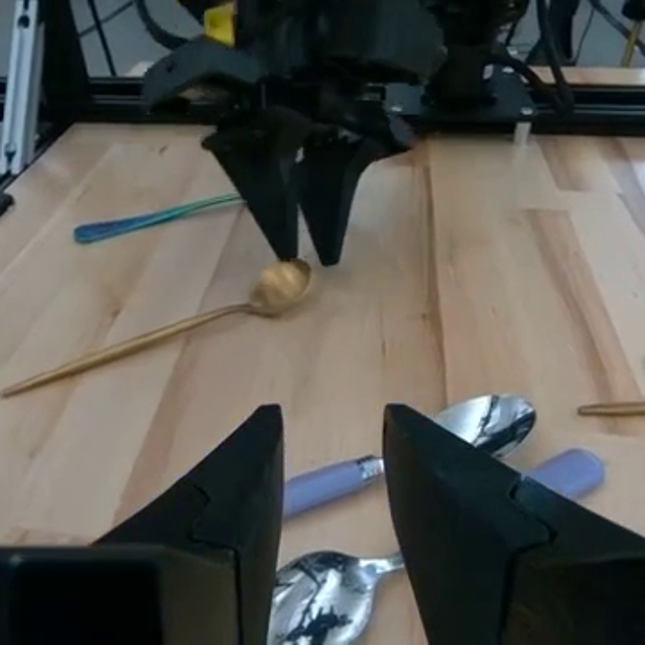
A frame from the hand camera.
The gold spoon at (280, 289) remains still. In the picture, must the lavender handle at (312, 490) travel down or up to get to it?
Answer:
Up
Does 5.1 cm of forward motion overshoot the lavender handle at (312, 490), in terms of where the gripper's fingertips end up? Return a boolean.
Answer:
False
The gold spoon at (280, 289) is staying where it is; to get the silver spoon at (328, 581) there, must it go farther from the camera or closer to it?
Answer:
Farther
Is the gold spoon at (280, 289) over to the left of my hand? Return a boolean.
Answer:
True
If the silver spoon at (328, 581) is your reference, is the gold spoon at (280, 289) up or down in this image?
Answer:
Up
